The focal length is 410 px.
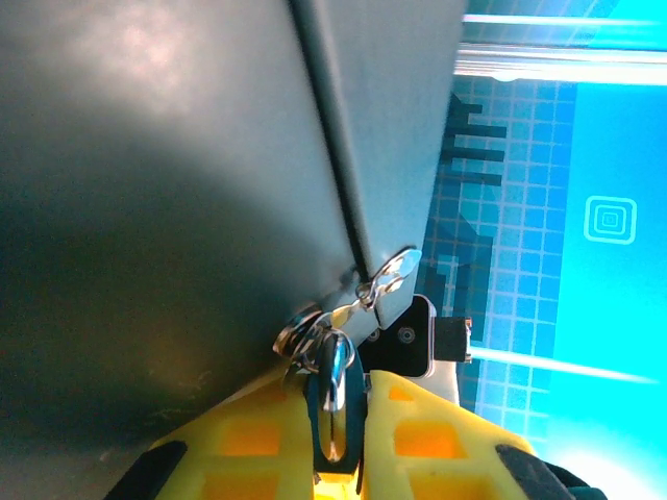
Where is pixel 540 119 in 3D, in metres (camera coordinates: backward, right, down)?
(-0.705, 0.363, -0.228)

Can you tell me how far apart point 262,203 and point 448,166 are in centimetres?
71.5

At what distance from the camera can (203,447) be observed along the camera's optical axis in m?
0.062

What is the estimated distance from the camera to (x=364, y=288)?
4.06 inches

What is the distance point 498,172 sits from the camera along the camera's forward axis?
27.75 inches

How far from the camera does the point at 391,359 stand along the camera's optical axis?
0.678 feet

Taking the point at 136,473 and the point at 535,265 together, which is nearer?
the point at 136,473

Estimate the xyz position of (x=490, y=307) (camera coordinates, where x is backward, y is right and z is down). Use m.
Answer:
(-0.674, 0.261, 0.097)

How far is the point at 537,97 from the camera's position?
28.02 inches

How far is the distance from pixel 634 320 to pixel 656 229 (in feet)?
0.497

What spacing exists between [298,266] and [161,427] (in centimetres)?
3.5

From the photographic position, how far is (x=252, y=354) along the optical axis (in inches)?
2.97

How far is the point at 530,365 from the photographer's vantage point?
0.648m

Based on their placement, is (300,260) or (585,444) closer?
(300,260)

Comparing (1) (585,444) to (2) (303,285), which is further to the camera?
(1) (585,444)

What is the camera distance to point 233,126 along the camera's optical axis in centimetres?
4.5

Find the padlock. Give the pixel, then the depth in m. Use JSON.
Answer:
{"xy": [355, 411], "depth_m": 0.070}

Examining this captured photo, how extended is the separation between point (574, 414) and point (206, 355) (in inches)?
28.57
